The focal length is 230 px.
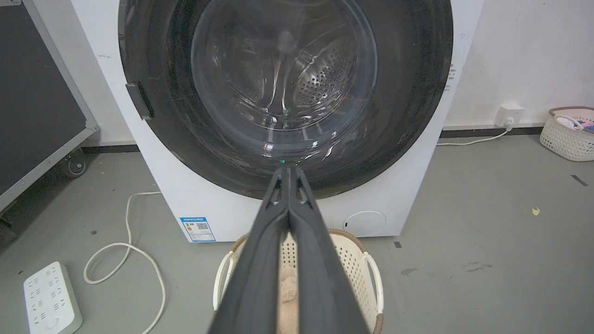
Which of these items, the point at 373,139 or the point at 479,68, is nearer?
the point at 373,139

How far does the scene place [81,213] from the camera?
0.812 metres

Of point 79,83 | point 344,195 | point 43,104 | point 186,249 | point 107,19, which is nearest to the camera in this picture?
point 107,19

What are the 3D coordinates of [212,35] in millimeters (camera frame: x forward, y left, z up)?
(354, 127, 199)

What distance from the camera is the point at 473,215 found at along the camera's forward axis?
2.311 ft

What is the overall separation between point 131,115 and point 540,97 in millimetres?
1492

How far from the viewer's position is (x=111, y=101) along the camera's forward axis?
95.6 cm

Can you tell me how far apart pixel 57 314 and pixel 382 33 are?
2.970ft

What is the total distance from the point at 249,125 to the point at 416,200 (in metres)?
0.630

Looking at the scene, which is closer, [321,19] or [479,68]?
[321,19]

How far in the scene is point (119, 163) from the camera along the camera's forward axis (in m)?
1.050

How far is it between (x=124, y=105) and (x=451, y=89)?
571mm

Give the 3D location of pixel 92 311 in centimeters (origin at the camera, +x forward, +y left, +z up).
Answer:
(53.9, 50.1, -37.4)

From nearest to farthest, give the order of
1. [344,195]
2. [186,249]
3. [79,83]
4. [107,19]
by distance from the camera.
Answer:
1. [107,19]
2. [344,195]
3. [186,249]
4. [79,83]

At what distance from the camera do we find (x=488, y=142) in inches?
39.60

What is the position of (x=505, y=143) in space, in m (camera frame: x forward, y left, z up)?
(0.997, -0.973, 0.085)

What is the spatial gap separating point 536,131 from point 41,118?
2.099m

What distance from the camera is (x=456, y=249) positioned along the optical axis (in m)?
0.618

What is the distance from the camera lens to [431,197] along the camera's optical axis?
0.774 m

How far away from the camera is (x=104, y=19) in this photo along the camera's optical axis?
12.62 inches

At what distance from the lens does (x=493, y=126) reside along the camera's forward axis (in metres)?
1.000

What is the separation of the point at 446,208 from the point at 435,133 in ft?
1.428

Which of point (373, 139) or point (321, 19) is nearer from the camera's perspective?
point (321, 19)
